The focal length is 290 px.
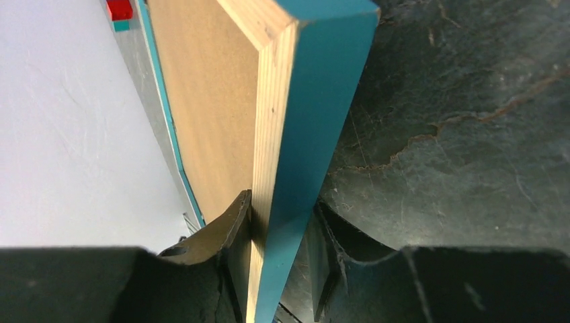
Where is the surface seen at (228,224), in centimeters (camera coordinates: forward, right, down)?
(9.5, -1.8, 2.0)

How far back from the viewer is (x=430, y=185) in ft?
0.42

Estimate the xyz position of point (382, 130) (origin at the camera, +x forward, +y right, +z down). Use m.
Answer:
(0.139, 0.047, -0.015)

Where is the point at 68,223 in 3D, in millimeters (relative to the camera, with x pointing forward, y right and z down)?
(753, -561, 160)

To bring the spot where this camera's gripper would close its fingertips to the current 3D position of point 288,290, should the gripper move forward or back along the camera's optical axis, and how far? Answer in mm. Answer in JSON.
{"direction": "forward", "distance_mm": 193}

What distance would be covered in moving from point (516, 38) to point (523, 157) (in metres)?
0.04

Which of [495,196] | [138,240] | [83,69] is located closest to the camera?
[495,196]

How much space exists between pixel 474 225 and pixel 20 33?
0.97 meters

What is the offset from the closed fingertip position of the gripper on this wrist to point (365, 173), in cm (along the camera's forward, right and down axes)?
(1.0, 4.6, -1.1)

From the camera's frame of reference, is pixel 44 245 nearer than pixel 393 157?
No

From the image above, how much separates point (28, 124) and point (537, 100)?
36.85 inches

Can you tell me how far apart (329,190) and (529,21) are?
13.3 centimetres

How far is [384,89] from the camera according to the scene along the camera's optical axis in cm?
12.9

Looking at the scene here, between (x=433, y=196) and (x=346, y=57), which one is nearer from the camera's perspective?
(x=346, y=57)

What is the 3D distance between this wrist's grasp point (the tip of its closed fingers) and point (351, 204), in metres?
0.05

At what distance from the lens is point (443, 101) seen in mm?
109

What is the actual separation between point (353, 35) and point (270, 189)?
0.181 feet

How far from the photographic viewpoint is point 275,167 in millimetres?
92

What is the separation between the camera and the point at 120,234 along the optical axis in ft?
2.68

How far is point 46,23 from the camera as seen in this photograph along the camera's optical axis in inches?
28.12

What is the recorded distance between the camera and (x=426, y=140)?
0.397 feet

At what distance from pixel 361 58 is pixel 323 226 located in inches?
2.06

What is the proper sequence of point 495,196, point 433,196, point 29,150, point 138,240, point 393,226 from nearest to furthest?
point 495,196, point 433,196, point 393,226, point 29,150, point 138,240

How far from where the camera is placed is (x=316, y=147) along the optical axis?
3.66 inches

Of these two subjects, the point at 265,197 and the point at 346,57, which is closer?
the point at 346,57

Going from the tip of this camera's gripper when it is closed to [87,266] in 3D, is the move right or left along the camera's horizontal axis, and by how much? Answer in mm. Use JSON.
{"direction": "left", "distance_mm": 20}

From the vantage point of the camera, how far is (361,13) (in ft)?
0.22
